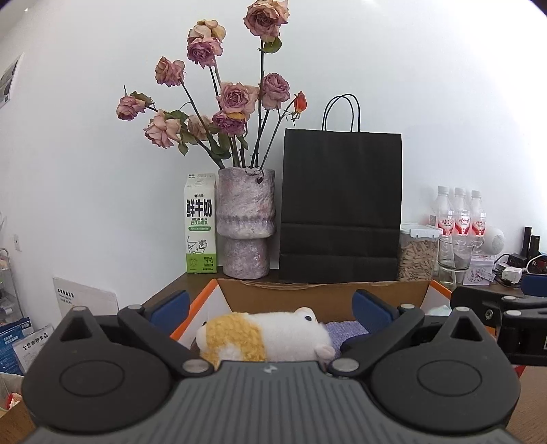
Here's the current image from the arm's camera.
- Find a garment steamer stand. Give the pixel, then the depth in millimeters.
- not in frame
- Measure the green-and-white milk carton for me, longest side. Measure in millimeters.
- about 234 mm
